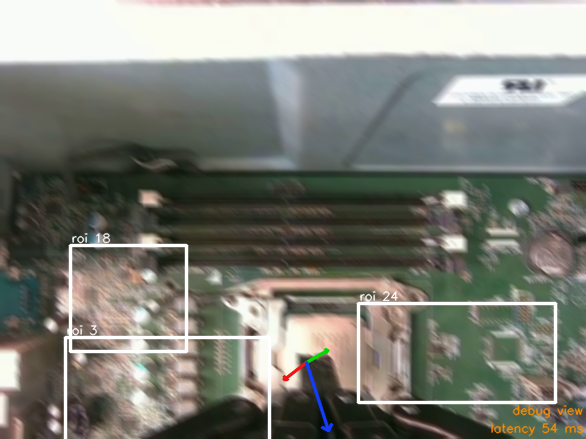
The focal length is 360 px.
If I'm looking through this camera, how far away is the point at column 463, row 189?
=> Approximately 7.3 inches
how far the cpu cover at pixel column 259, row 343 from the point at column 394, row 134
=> Approximately 4.6 inches
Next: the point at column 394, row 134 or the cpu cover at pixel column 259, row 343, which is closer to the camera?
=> The point at column 394, row 134
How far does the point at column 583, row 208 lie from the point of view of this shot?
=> Approximately 7.2 inches
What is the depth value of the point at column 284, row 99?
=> Approximately 3.5 inches
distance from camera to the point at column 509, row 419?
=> Approximately 7.2 inches
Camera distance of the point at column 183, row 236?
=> Approximately 7.2 inches
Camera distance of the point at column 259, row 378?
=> Approximately 7.0 inches
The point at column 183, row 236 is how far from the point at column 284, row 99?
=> Approximately 4.5 inches
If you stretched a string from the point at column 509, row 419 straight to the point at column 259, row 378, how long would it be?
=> Approximately 5.1 inches
